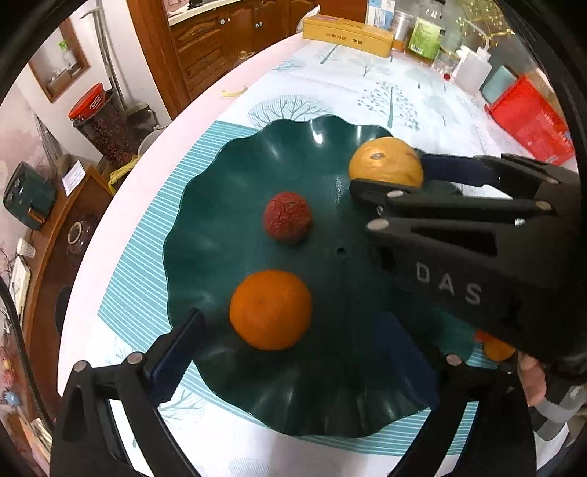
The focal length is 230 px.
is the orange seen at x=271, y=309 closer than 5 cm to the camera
nope
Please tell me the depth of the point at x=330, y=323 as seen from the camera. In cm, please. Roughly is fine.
14
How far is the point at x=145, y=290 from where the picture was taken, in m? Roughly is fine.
0.15
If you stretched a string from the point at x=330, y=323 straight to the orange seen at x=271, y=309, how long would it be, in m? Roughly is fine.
0.05
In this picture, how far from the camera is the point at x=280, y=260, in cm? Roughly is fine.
15
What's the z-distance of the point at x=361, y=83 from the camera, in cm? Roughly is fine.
24
